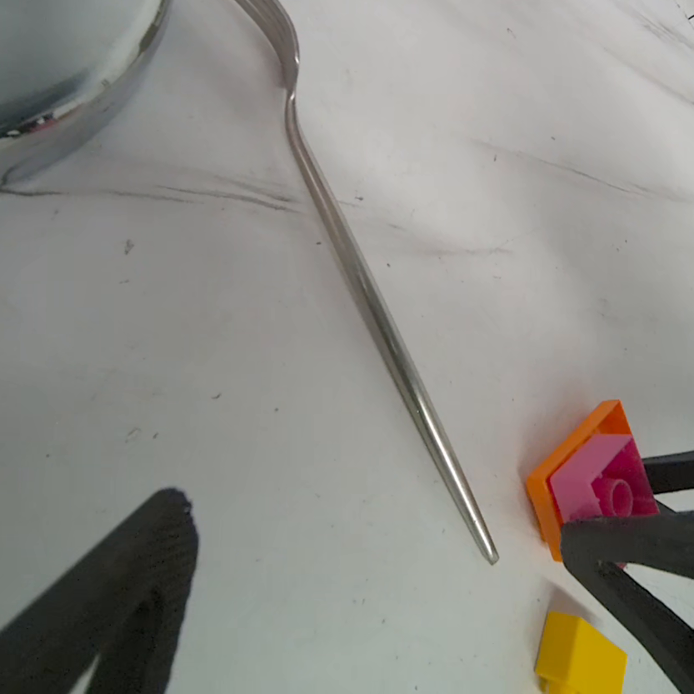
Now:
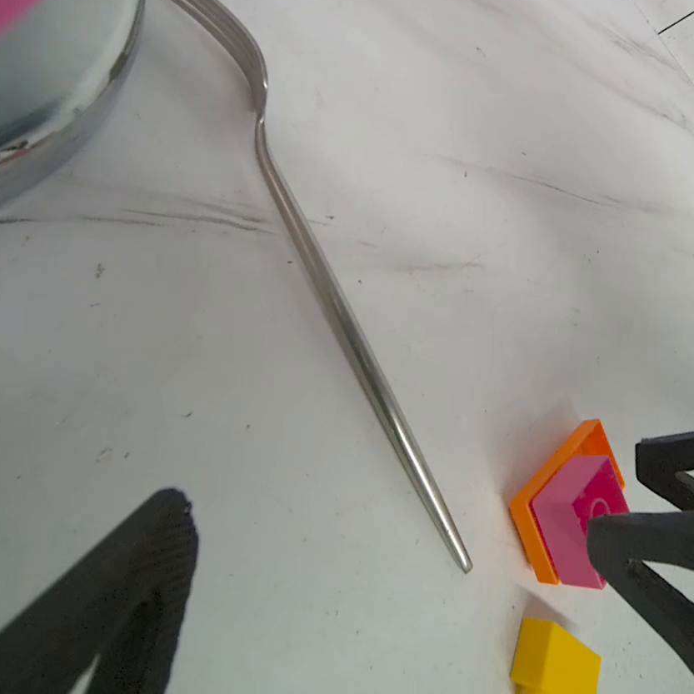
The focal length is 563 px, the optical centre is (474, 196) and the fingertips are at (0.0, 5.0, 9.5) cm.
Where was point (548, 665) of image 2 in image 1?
[574, 661]
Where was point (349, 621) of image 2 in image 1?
[375, 610]
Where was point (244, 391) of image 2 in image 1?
[272, 374]
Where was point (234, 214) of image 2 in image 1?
[263, 193]
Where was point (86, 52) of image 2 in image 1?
[116, 21]
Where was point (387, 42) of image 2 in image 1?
[418, 20]
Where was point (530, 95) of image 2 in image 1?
[560, 78]
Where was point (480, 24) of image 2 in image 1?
[510, 4]
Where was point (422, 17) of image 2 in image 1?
out of view
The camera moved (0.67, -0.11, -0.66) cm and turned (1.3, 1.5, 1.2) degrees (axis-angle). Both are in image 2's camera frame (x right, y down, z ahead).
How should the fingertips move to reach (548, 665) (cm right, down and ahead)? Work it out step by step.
In image 1: (574, 661)
Lens distortion: small
Corrected for the turn = (574, 661) rotated by (-1.3, -1.5, -1.2) degrees = (571, 679)
Parallax in x = 571 - 548 = 23 px
Pixels from centre = 571 - 474 = 97 px
Depth = (focal length × move right - pixels from centre × move ahead) / parallax = (563 × 0.67 - 97 × (-0.66)) / 23 = (377.21 - (-64.02)) / 23 = 441.23 / 23 = 19.2 cm
Right of the camera ≈ 2.5 cm
Down from the camera ≈ 15.0 cm
Offset = (right, down, depth) - fingertips = (2.5, 15.0, 19.2) - (0.0, 5.0, 9.5) = (2.5, 10.0, 9.7) cm
Between the fingers? no
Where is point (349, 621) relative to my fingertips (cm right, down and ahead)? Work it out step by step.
In image 1: (375, 610)
Lens distortion: small
Corrected for the turn = (375, 610) rotated by (-1.3, -1.5, -1.2) degrees = (367, 634)
Parallax in x = 367 - 349 = 18 px
Pixels from centre = 367 - 474 = -107 px
Depth = (focal length × move right - pixels from centre × move ahead) / parallax = (563 × 0.67 - (-107) × (-0.66)) / 18 = (377.21 - 70.62) / 18 = 306.59 / 18 = 17.0 cm
Right of the camera ≈ -3.8 cm
Down from the camera ≈ 12.1 cm
Offset = (right, down, depth) - fingertips = (-3.8, 12.1, 17.0) - (0.0, 5.0, 9.5) = (-3.8, 7.1, 7.5) cm
Between the fingers? no
